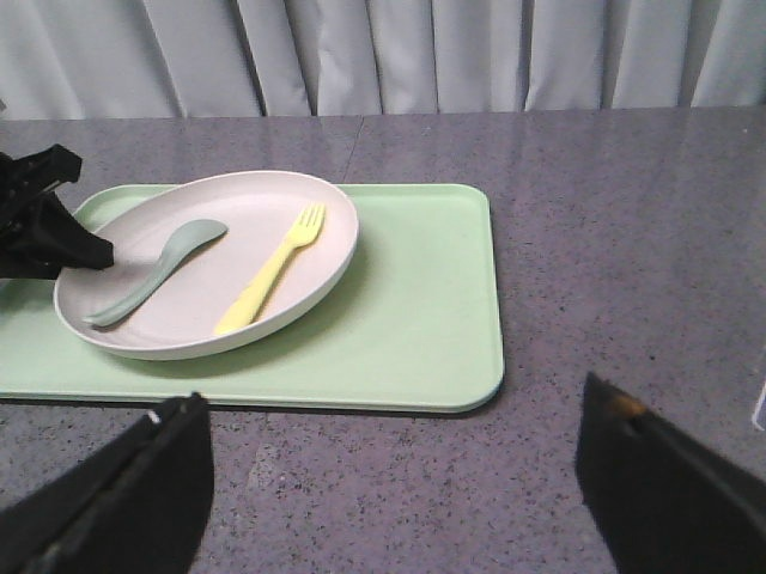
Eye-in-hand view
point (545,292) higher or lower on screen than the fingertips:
higher
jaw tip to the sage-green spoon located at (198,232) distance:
15.9 inches
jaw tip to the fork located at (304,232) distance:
15.3 inches
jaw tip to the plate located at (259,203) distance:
17.1 inches
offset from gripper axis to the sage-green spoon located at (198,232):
left 6.1 inches and down 2.7 inches
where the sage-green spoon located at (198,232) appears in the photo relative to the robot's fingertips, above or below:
above
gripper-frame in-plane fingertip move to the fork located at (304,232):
left 2.7 inches and down 2.8 inches
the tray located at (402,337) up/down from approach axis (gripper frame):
down 4.3 inches
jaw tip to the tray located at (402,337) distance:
11.0 inches
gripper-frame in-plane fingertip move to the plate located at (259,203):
left 4.5 inches and down 2.2 inches
